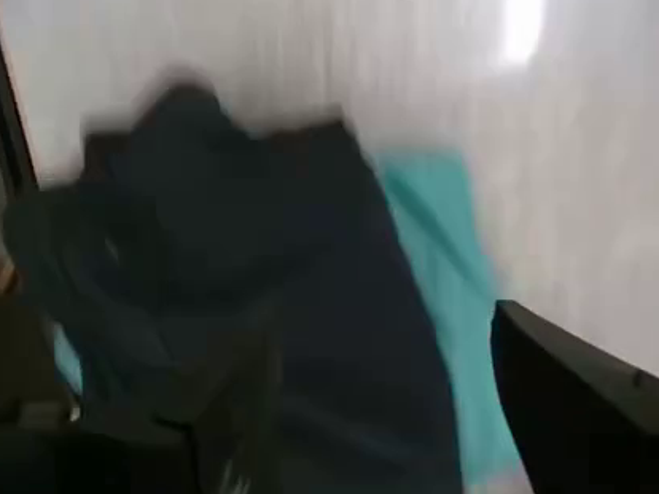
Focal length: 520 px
To bring the teal garment at pixel (424, 174) to the black garment at pixel (230, 243), is the motion to the right or to the left in the image?
left
Would a 30cm forward shift leave the gripper's fingertips beyond the teal garment at pixel (424, 174)? True or false?
true
